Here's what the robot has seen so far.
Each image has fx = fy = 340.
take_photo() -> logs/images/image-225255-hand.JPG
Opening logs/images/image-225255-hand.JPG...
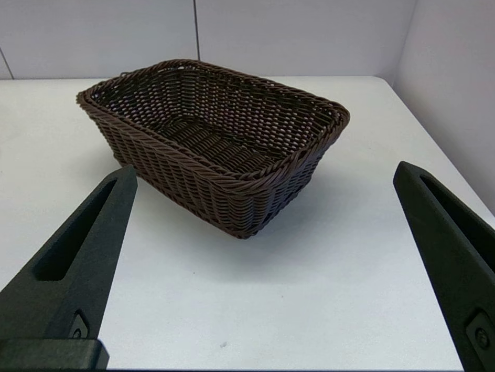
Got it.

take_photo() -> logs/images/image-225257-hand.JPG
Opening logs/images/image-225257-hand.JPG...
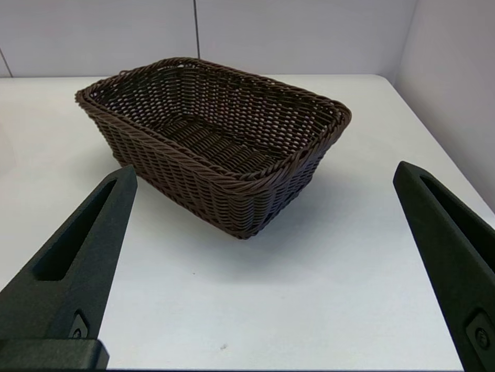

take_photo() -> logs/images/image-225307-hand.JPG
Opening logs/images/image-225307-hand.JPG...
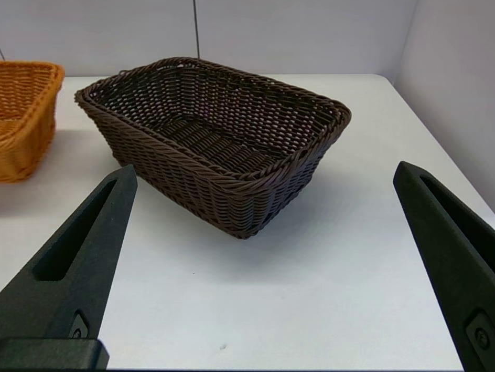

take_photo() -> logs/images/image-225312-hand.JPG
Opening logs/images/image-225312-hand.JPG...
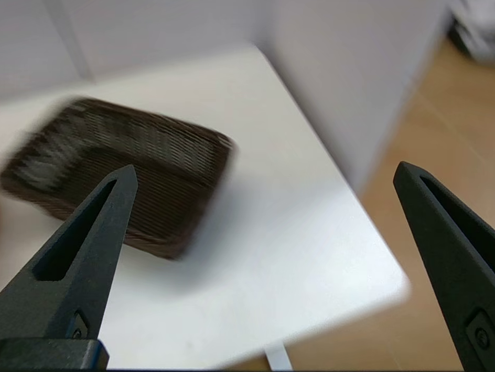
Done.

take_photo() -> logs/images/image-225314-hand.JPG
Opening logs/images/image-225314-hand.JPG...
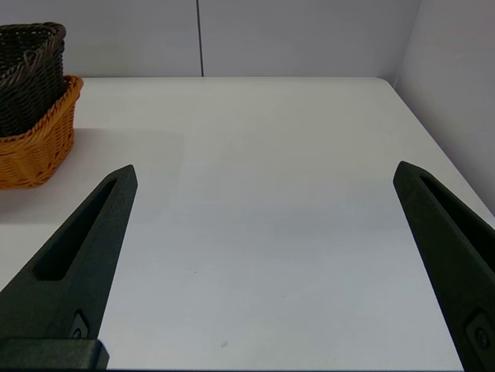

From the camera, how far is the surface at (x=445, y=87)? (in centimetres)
54.4cm from the camera.

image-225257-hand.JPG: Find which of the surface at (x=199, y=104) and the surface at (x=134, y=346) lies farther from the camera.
The surface at (x=199, y=104) is further.

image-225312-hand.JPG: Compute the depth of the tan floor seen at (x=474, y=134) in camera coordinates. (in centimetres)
100.9cm, roughly.

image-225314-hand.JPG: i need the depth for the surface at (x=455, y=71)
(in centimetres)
Looks like 52.0cm.

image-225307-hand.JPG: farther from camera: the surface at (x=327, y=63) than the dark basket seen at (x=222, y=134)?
Yep

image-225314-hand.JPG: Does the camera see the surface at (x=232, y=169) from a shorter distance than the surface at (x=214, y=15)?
Yep

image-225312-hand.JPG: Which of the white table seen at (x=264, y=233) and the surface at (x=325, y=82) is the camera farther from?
Farther: the surface at (x=325, y=82)

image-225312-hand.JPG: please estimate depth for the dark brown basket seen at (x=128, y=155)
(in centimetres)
Depth: 58.4cm.

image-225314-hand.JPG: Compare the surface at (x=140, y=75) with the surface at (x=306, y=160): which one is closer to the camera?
It looks like the surface at (x=306, y=160) is nearer.

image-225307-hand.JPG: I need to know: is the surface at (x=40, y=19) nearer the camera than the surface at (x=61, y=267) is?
Nope

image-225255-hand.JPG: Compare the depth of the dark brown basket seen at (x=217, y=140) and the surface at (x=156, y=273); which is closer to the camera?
That would be the surface at (x=156, y=273).

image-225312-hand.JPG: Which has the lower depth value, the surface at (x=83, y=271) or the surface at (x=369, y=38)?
The closer one is the surface at (x=83, y=271).

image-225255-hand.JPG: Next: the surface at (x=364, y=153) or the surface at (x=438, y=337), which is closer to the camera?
Looks like the surface at (x=438, y=337).

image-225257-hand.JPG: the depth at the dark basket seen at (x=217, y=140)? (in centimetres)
That's 50.0cm.

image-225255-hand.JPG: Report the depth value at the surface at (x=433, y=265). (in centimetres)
It's about 10.1cm away.

